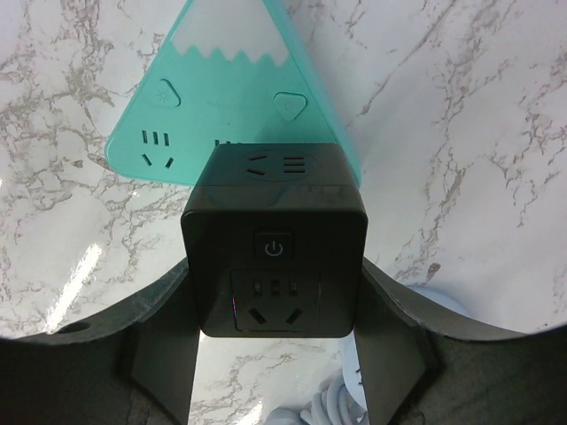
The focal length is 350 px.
Using the usual image convention with the origin at the top-left corner, which has a greater row index: the teal triangular power strip located at column 231, row 77 or the black cube adapter located at column 275, row 220? the black cube adapter
Applying a synthetic depth-of-field filter focused right near the lens, which would lose less detail, the black cube adapter located at column 275, row 220 or the teal triangular power strip located at column 231, row 77? the black cube adapter
A helper must lay a rope straight from the camera to one object. Which requires the shortest rope, the black cube adapter located at column 275, row 220 or the teal triangular power strip located at column 231, row 77? the black cube adapter
